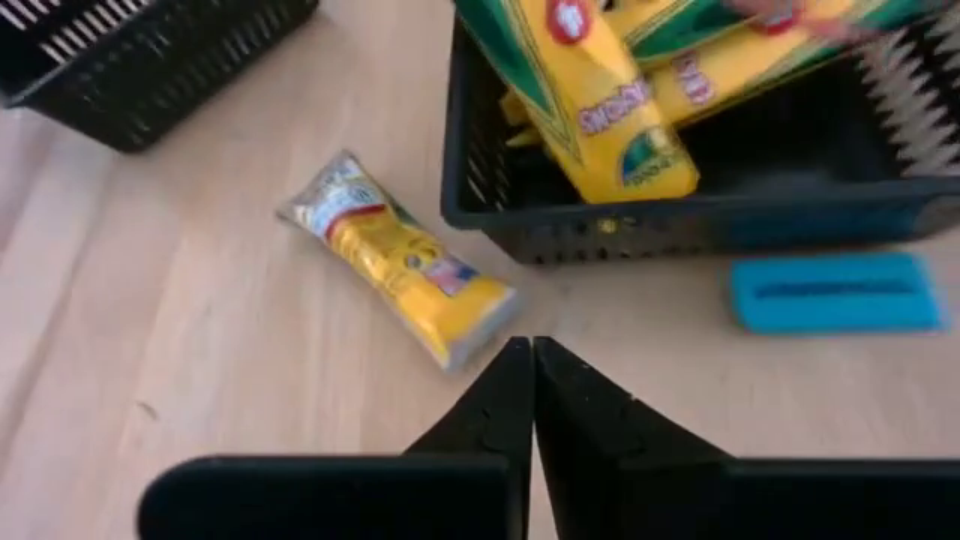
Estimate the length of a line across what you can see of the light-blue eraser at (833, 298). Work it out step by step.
True size: about 2.4 cm
Edges: (832, 256), (835, 332)
Size in the image = sqrt((835 - 832)^2 + (332 - 256)^2) = 76 px
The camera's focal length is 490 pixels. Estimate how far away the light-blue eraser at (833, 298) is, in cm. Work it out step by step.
Depth = focal length * true size / size in the image = 490 * 2.4 / 76 = 15.5 cm
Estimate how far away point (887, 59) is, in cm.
16.3
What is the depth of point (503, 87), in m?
0.181
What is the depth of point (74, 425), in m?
0.182
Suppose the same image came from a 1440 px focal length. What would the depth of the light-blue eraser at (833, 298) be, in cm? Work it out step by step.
Depth = focal length * true size / size in the image = 1440 * 2.4 / 76 = 45.5 cm
